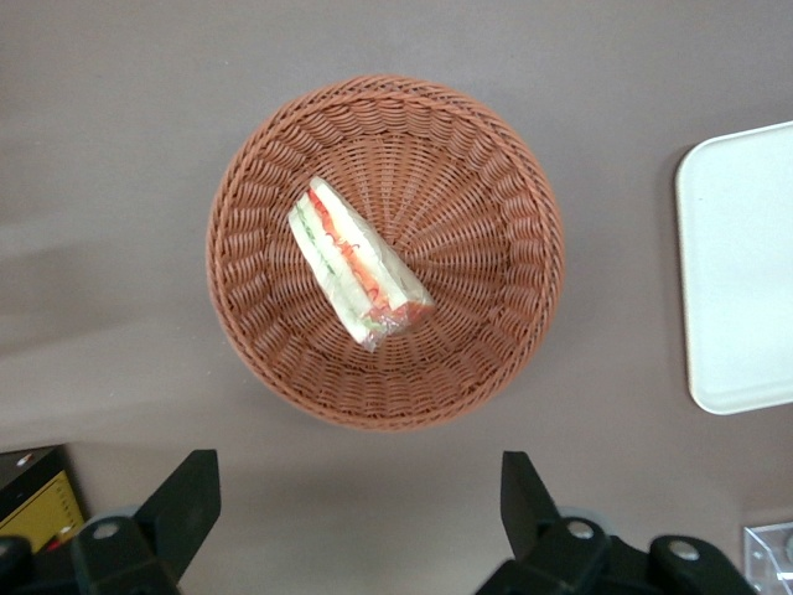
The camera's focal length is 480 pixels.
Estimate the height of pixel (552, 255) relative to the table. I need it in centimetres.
approx. 5.9 cm
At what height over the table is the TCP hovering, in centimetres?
approx. 29.8 cm
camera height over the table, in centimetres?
approx. 44.4 cm
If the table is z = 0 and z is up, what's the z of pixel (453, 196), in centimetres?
approx. 1.6 cm
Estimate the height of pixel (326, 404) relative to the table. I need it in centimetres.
approx. 5.0 cm
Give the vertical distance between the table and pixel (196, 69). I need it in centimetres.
approx. 0.0 cm
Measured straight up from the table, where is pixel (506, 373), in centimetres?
approx. 5.7 cm
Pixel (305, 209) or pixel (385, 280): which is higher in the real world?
pixel (385, 280)
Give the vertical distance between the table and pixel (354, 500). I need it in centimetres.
approx. 0.0 cm
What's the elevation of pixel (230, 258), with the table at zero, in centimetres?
approx. 4.5 cm
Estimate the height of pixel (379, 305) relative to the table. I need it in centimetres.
approx. 12.7 cm
